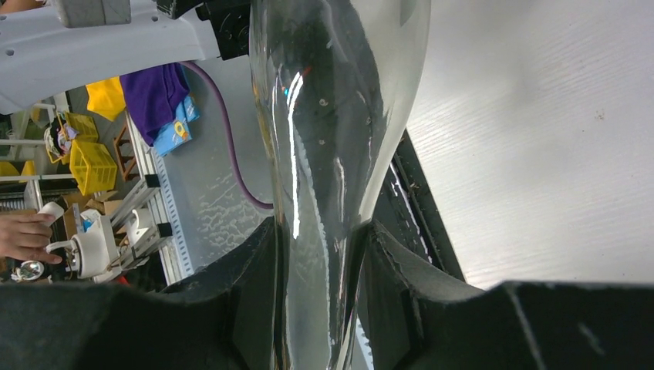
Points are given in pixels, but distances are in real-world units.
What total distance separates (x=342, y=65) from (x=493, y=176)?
23.2cm

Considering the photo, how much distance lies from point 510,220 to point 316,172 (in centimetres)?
23.8

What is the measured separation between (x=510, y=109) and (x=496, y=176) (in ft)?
0.190

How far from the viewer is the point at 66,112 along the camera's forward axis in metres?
3.174

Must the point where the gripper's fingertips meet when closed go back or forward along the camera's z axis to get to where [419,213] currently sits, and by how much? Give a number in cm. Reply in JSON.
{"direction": "forward", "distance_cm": 19.0}

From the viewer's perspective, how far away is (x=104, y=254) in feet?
2.598

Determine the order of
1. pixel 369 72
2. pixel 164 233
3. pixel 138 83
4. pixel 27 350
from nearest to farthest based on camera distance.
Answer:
pixel 27 350 < pixel 369 72 < pixel 138 83 < pixel 164 233

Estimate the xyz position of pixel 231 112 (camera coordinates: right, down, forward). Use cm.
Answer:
(-14.7, -11.5, 52.2)

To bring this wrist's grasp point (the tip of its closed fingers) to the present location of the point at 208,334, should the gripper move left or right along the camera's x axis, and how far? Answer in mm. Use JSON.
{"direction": "left", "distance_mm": 17}

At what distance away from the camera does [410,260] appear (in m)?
0.095

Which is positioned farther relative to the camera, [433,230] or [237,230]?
[237,230]

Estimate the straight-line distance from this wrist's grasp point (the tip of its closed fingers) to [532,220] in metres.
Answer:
0.216

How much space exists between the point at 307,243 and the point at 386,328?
0.047 metres

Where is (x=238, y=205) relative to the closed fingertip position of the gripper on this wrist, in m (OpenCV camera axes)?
(-0.135, 0.013, 0.375)

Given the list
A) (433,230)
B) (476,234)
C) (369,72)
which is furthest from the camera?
(433,230)

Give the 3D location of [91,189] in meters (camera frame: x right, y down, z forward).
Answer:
(-2.059, 0.027, 2.910)

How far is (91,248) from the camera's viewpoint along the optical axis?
2.575 ft

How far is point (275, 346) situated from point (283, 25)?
0.360 feet

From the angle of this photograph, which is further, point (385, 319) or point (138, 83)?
point (138, 83)

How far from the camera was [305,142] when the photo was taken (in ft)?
0.383

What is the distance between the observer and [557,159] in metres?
0.262

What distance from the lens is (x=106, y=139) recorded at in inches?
119.52

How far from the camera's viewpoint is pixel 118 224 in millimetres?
811

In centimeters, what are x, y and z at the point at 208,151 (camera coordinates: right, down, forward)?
(-20.0, -6.0, 57.2)

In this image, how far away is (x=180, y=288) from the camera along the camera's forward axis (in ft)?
0.232

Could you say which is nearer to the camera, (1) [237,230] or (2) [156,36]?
(2) [156,36]

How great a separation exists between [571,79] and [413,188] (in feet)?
0.516
